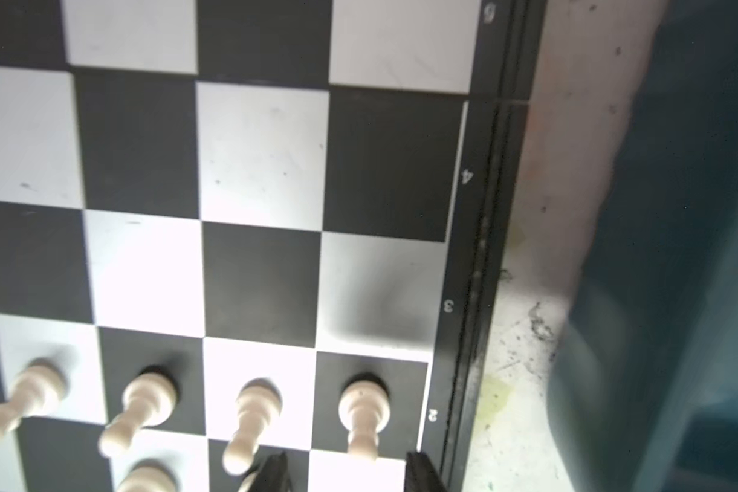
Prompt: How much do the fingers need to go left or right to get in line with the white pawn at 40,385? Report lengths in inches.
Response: Left: 3.9 inches.

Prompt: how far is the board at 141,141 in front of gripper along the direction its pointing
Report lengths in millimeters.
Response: Around 54 millimeters.

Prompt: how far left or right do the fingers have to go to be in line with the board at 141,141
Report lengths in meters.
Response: Left: 0.056 meters.

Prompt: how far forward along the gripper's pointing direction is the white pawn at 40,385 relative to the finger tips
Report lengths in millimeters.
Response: Around 39 millimeters.

